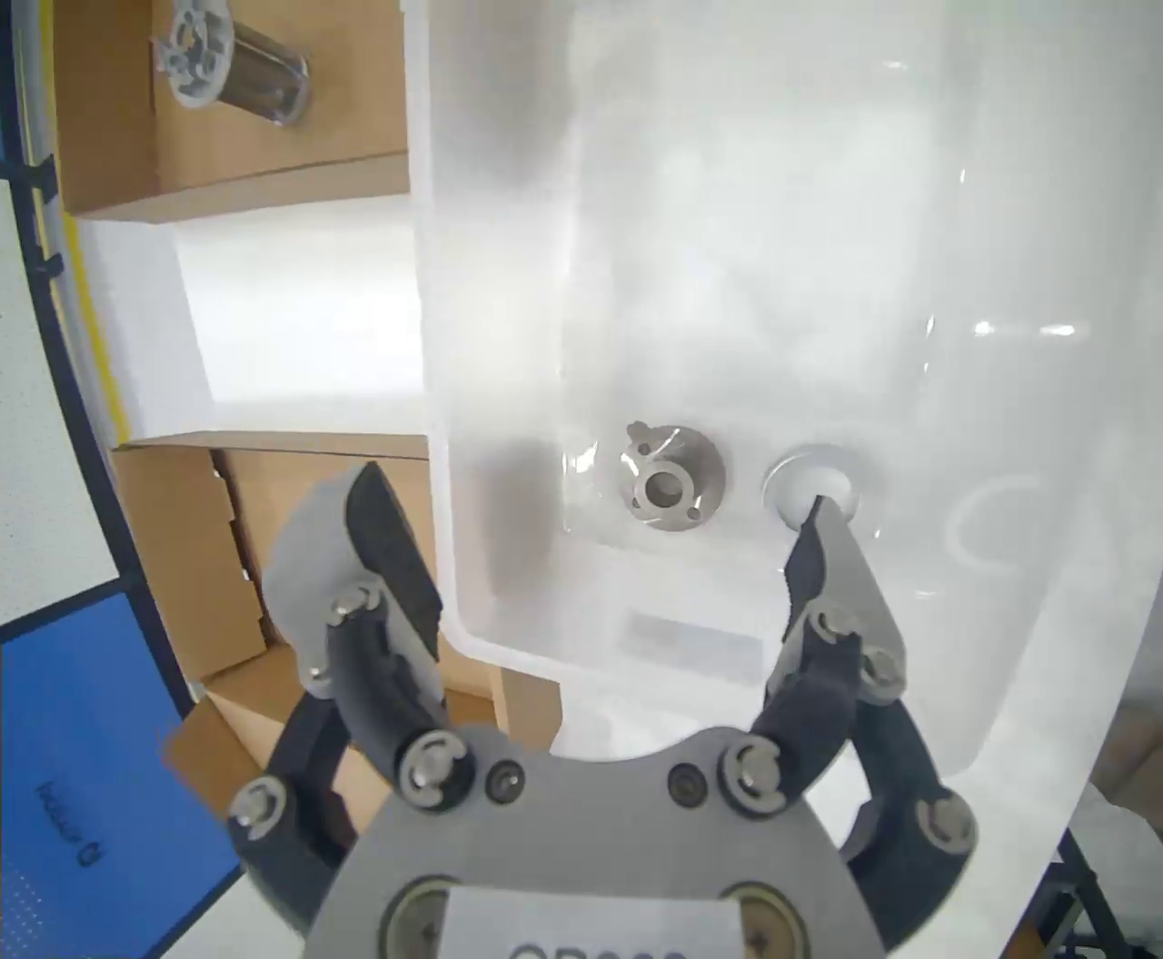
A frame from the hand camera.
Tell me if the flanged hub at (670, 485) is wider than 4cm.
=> Yes.
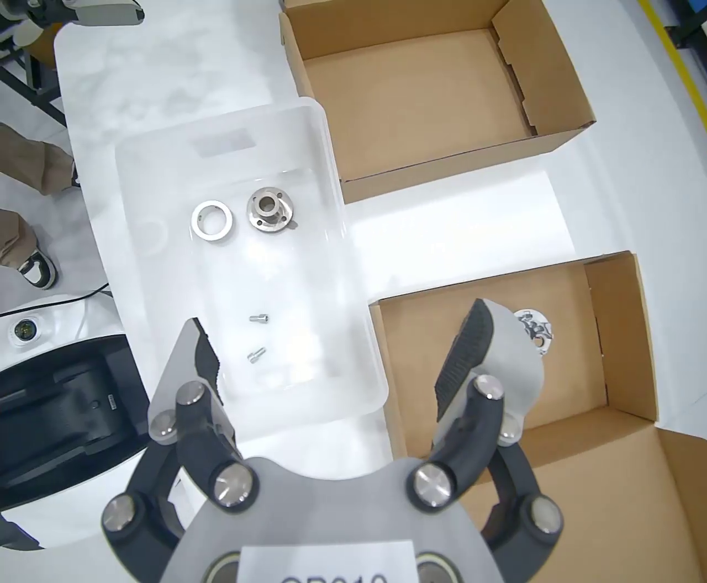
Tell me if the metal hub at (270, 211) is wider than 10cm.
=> No.
